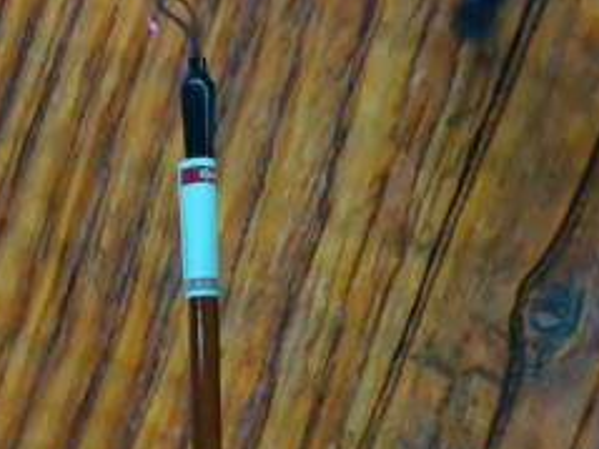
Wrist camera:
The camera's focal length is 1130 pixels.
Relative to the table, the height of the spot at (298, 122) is 0.0 cm.
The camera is 44.7 cm above the table.
